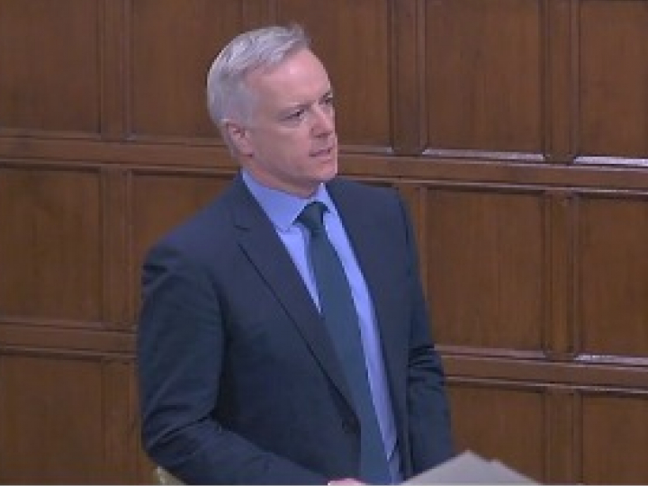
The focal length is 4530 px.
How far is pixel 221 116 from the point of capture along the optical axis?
25.2 feet

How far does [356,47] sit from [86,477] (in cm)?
163

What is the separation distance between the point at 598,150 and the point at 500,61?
37cm

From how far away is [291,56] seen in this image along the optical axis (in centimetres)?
753

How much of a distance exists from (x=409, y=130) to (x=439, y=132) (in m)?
0.09

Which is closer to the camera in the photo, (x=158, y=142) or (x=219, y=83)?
(x=219, y=83)

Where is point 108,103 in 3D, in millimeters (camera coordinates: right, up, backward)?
(-602, 388, -12654)

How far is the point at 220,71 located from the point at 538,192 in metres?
4.36

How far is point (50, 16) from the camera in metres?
12.7

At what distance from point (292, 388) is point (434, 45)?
15.0 ft

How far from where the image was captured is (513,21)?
11.8 metres

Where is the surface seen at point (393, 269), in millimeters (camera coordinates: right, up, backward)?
(121, -46, -7868)

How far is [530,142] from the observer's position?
11.9m

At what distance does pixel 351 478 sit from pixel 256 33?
760 millimetres

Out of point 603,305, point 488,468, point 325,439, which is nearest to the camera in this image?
point 488,468

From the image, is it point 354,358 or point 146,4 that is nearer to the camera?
point 354,358

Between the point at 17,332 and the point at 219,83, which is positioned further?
the point at 17,332

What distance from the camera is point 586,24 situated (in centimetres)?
1165

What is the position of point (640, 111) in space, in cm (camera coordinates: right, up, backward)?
(81, 34, -1163)

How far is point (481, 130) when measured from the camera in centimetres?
1196

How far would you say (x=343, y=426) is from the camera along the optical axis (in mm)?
7567

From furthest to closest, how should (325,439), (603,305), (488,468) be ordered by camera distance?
(603,305) > (325,439) > (488,468)

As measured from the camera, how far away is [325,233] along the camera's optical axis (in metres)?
7.76
